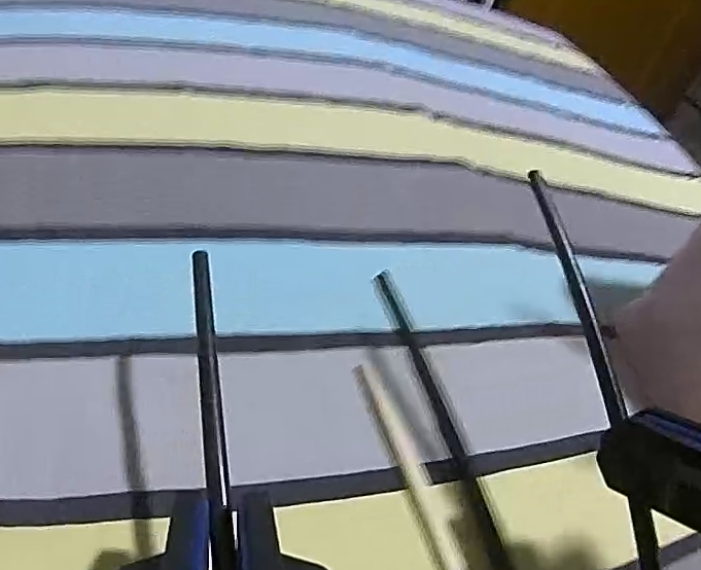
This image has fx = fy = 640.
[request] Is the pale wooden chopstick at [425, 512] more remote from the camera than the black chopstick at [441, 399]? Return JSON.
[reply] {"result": false}
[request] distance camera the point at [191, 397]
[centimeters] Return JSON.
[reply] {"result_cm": 18.0}
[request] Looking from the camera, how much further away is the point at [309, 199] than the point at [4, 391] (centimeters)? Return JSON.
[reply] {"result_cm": 10.7}
